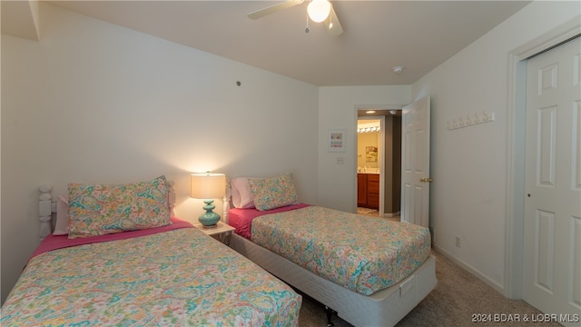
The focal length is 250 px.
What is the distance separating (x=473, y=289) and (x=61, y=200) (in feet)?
11.6

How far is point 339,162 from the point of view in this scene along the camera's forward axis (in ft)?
13.0

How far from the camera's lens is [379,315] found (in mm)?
1474

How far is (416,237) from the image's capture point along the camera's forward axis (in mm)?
1854

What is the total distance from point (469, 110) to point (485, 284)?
67.0 inches

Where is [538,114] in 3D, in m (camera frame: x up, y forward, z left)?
(0.38, 1.91, -1.93)

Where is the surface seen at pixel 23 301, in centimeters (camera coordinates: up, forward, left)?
(-55, 99, 107)

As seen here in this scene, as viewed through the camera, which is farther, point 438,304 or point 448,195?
point 448,195

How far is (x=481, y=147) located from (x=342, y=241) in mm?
1765

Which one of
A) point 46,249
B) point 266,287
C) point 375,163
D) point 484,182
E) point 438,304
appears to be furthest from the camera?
point 375,163

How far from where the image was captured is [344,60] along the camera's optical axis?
2.95 meters

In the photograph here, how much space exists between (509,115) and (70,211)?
3.50 metres

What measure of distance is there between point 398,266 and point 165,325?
1.42 meters

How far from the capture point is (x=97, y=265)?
4.36ft

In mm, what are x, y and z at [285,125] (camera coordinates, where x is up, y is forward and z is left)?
(551, 3602, 73)

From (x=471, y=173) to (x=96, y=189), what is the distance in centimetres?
341

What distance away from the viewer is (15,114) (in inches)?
72.4

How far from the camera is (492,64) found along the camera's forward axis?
2.26m

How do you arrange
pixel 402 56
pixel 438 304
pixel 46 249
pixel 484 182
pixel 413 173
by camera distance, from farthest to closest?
pixel 413 173 > pixel 402 56 > pixel 484 182 > pixel 438 304 > pixel 46 249

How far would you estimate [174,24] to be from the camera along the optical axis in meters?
2.21

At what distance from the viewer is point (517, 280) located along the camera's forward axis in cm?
205

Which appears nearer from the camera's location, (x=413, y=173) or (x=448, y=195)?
(x=448, y=195)
